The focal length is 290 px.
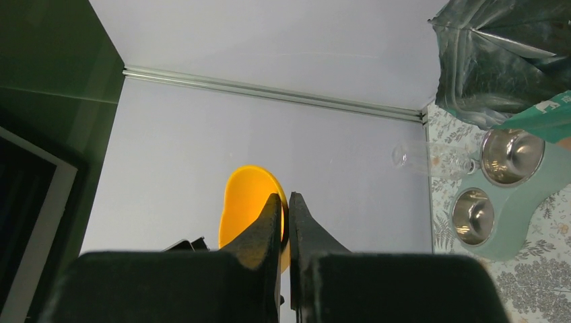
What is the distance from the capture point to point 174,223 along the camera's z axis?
31.04 inches

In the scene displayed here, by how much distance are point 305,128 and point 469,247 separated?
54.3cm

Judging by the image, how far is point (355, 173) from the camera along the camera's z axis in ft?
2.98

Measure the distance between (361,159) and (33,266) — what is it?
228.1 centimetres

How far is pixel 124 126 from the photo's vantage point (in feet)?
2.77

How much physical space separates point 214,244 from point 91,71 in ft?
6.27

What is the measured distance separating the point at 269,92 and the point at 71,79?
5.721ft

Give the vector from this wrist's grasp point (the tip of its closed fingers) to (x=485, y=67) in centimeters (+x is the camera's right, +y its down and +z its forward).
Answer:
(15.7, -9.5, 7.9)

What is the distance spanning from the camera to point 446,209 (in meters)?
0.75

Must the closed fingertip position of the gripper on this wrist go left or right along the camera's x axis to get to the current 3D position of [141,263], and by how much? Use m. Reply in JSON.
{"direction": "left", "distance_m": 0.016}

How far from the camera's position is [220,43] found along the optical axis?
2.457 feet

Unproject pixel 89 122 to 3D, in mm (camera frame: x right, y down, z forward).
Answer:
(-1462, -309, 2118)

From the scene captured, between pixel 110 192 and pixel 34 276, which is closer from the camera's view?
pixel 110 192

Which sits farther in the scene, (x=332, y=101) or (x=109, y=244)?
(x=332, y=101)

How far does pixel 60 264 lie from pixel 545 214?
2548mm

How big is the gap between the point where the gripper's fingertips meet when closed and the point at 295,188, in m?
0.72

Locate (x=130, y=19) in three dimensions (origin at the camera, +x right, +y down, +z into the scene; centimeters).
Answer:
(-38.0, -35.3, 69.7)

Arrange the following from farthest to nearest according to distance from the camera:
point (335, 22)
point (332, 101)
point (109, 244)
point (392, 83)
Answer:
point (332, 101)
point (392, 83)
point (109, 244)
point (335, 22)

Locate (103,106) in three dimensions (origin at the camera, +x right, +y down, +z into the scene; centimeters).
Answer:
(-137.9, -43.4, 215.3)

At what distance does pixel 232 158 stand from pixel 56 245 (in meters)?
1.90

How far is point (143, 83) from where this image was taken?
0.89 metres

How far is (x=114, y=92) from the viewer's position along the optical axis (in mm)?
2132

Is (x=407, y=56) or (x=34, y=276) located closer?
(x=407, y=56)

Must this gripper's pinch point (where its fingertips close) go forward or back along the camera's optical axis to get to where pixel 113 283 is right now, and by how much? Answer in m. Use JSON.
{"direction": "back", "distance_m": 0.118}

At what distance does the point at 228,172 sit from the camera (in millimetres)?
850

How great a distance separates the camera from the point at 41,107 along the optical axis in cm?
199.3

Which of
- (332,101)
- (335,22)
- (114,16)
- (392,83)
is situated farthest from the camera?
(332,101)
